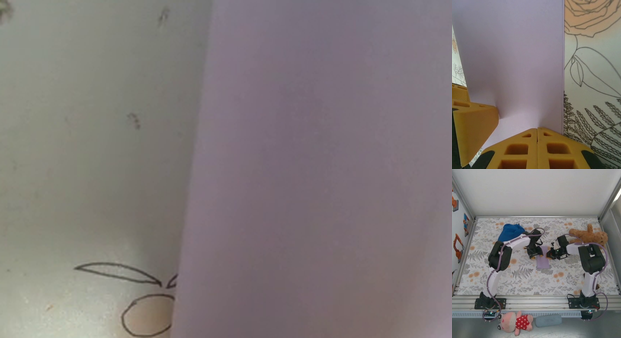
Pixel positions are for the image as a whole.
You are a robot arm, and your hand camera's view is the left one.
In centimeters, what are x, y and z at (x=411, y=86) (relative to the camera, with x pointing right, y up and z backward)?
(2.4, 1.0, -7.6)

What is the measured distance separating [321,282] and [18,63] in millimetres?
53

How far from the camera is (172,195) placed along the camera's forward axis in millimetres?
71

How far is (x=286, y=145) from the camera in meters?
0.074

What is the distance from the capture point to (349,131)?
0.076 m

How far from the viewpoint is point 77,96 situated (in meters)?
0.061

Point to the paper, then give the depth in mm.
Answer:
(397, 137), 79 mm

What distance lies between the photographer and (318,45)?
0.069m

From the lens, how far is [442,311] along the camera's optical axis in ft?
0.325

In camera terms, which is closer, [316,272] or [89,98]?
[89,98]

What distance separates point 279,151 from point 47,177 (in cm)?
2.9

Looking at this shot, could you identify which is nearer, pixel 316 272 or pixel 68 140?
pixel 68 140

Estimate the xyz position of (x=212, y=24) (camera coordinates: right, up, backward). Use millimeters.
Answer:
(-2, 16, -63)

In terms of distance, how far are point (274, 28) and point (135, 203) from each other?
0.026 meters

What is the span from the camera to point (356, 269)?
0.283 ft

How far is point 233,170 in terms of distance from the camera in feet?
0.238

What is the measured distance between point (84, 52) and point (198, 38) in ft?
0.040
